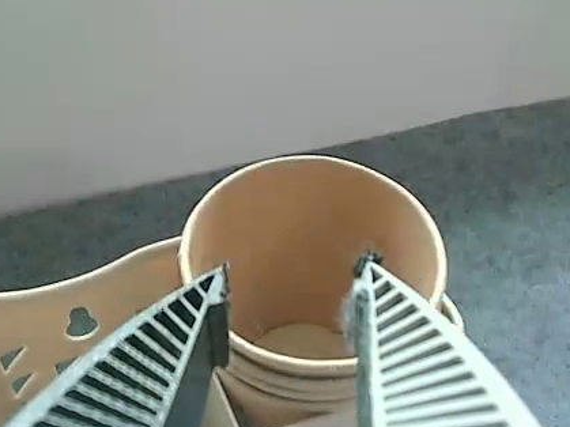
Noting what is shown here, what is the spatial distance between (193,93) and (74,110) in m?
0.08

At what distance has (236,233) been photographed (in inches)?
8.15

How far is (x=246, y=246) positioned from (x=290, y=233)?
0.02 m

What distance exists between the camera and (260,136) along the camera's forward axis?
467 millimetres

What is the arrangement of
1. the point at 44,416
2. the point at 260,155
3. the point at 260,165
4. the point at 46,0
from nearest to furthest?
the point at 44,416 < the point at 260,165 < the point at 46,0 < the point at 260,155

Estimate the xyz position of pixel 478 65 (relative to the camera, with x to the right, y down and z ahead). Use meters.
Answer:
(0.155, -0.119, 0.502)

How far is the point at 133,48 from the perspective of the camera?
37.7 centimetres

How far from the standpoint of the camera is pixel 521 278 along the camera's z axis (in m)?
0.42

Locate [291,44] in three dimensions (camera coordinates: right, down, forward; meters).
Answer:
(0.005, -0.116, 0.419)

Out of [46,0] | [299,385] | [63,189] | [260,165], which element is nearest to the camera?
[299,385]

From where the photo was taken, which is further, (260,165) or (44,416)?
(260,165)

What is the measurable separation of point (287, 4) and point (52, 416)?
1.156 ft

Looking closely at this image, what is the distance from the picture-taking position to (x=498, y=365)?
0.37m

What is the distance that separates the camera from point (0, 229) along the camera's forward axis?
0.41 meters

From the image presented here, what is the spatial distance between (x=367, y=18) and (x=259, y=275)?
26.8 cm

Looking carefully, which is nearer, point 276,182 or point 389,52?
point 276,182

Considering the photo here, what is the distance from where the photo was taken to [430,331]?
0.357 ft

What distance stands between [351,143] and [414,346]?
1.345 ft

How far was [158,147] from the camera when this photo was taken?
43.7cm

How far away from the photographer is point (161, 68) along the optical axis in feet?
1.29

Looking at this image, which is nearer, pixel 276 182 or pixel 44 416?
pixel 44 416

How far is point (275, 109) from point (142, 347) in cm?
36.1

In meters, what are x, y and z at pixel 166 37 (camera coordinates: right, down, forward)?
(-0.075, -0.111, 0.380)
